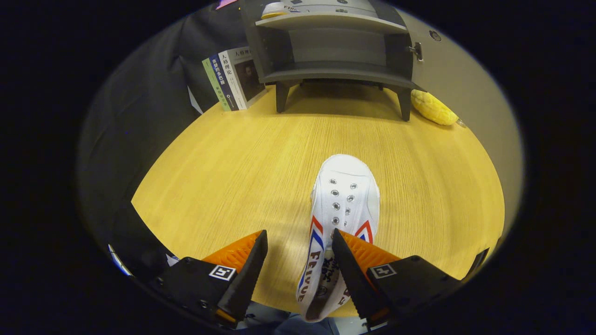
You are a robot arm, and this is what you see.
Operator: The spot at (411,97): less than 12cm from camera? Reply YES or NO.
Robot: NO.
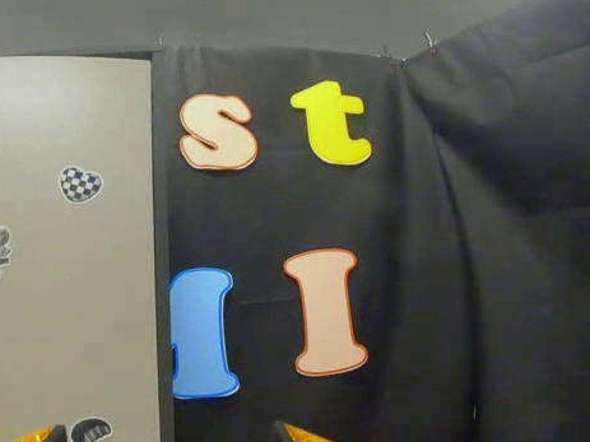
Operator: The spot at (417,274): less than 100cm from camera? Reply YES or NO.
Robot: YES.
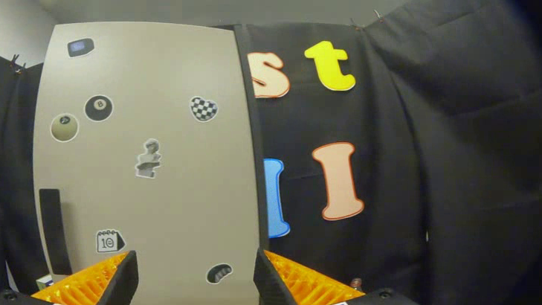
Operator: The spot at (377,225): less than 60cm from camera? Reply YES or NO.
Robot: NO.
